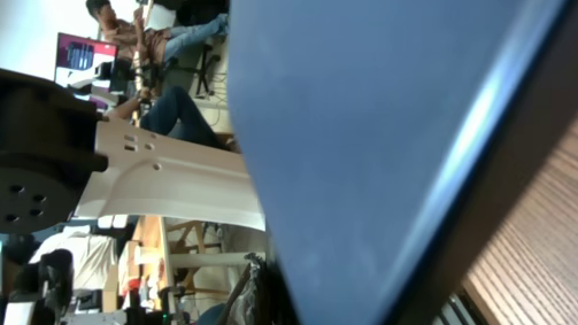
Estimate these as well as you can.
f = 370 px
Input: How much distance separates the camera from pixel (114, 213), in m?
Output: 0.280
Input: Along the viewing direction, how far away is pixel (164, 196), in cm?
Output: 29.6
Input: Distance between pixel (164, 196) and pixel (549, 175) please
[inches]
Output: 13.2
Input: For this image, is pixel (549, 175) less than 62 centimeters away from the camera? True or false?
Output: true
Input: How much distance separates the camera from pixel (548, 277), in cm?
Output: 32.6
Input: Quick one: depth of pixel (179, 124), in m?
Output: 2.001
